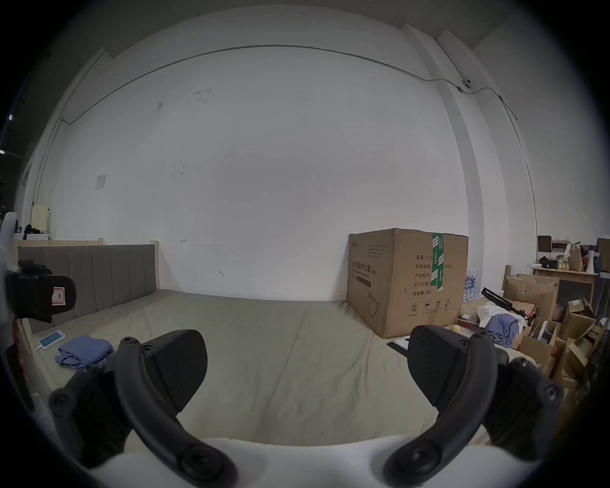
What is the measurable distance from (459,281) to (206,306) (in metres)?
1.462

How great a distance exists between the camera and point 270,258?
1255 millimetres

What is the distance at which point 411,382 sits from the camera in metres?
0.380

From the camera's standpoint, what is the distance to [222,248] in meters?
1.219

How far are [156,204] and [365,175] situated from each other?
5.719 feet

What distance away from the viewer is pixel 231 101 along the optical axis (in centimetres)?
120.2

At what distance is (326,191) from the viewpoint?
1.294 meters

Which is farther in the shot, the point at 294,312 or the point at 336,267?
the point at 336,267

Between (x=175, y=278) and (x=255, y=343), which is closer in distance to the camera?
(x=255, y=343)

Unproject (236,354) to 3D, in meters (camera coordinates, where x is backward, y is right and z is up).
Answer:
(-0.531, -0.240, -0.388)

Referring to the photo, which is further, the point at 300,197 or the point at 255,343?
the point at 300,197

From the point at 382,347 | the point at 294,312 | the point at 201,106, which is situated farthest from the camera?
the point at 201,106

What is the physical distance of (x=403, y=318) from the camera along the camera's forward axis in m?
0.699

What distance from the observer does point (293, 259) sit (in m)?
1.272

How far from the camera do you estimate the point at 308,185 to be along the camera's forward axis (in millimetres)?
1281

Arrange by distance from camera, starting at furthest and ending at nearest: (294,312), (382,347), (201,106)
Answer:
(201,106) → (294,312) → (382,347)

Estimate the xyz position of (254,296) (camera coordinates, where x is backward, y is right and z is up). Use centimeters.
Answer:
(-124.2, -36.5, -38.0)

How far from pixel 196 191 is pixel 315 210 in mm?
933

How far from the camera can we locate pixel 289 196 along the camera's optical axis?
4.156ft

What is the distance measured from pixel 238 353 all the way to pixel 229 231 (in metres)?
0.892

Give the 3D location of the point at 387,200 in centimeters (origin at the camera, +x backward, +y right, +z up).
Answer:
(-134.6, 67.3, 35.4)

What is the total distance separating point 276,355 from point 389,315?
0.498 metres

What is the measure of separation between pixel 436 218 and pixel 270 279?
157.7cm
